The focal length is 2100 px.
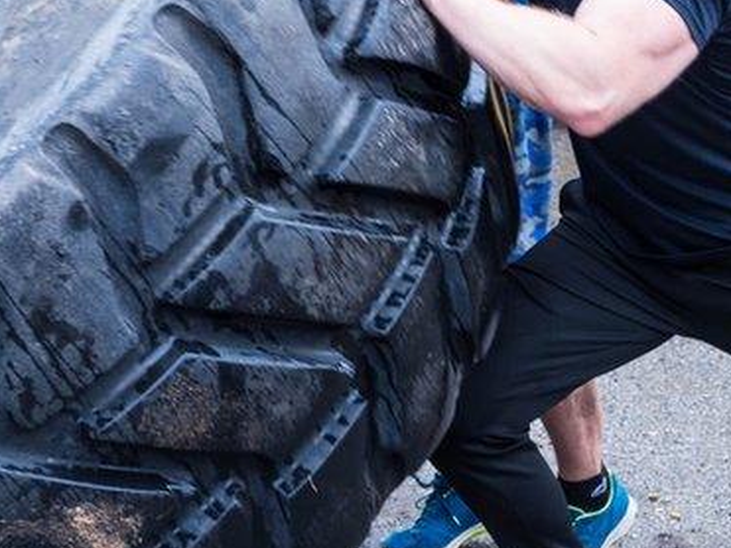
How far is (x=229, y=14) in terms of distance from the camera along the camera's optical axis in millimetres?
2452

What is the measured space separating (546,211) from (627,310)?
74 cm

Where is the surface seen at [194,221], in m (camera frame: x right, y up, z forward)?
(-0.19, 0.06, 2.36)

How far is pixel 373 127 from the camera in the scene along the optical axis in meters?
2.56

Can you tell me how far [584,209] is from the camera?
10.7 feet

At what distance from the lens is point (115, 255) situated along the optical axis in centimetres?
232

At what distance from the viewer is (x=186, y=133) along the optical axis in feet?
7.74

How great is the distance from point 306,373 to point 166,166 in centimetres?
30

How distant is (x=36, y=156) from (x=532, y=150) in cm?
157

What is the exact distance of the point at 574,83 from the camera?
8.85ft

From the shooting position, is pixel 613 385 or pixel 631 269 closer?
pixel 631 269

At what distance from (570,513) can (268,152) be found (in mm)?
1276

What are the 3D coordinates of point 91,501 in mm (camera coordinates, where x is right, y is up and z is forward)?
(-303, -251, 2331)

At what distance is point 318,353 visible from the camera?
2.48 metres

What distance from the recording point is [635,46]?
2714 millimetres

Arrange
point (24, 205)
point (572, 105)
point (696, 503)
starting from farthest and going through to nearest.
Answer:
point (696, 503), point (572, 105), point (24, 205)

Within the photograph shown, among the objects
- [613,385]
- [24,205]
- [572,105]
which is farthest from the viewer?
[613,385]

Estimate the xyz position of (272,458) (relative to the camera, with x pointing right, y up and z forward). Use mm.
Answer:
(-108, -213, 2460)

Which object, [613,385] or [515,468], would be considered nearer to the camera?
[515,468]

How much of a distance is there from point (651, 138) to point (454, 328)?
51 centimetres

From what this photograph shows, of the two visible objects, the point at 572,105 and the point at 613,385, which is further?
the point at 613,385

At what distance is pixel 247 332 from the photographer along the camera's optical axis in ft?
7.93

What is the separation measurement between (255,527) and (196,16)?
60 cm
